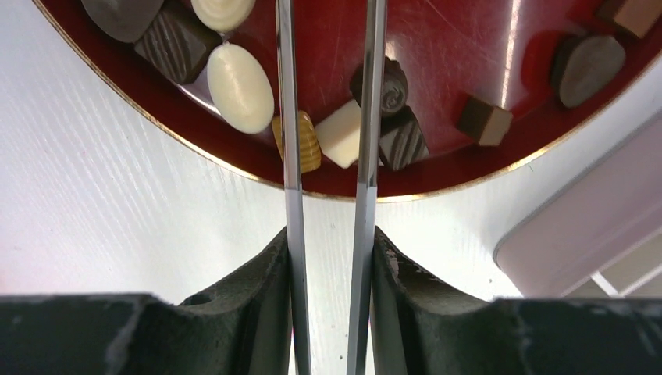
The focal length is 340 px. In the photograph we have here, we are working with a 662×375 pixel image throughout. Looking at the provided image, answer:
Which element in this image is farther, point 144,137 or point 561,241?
point 561,241

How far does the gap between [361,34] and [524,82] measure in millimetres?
95

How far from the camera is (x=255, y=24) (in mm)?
153

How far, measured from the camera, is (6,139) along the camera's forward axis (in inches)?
6.53

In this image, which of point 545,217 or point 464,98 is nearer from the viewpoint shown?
point 464,98

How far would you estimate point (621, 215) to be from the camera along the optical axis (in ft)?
0.627

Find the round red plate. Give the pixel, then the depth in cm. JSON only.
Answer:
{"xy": [468, 38], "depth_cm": 16.9}

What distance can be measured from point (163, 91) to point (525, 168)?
212 millimetres

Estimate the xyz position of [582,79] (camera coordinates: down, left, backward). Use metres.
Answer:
(-0.055, -0.124, -0.168)

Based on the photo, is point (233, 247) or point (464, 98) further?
point (233, 247)

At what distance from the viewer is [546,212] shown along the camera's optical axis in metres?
0.227

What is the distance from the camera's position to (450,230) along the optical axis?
0.232m

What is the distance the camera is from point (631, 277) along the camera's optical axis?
0.205m

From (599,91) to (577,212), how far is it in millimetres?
78

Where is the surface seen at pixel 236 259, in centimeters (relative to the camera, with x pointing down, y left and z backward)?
(4.6, 6.5, -22.1)

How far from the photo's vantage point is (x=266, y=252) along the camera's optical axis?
109 millimetres

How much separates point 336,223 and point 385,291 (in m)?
0.122

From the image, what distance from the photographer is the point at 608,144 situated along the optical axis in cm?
21.5
